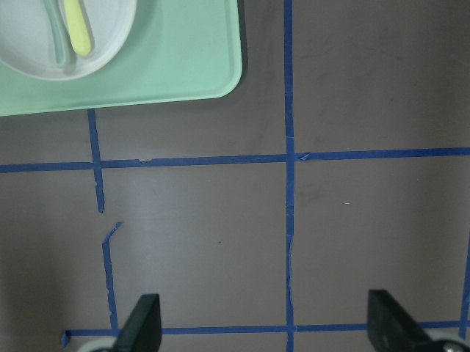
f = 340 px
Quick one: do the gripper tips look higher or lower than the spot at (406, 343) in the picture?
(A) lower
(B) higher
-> B
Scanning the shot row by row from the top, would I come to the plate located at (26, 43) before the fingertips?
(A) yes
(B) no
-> A
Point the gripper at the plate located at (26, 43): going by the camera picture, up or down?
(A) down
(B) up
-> B
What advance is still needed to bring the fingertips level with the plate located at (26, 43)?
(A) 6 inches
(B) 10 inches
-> B
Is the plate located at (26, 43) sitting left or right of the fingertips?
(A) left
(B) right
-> A
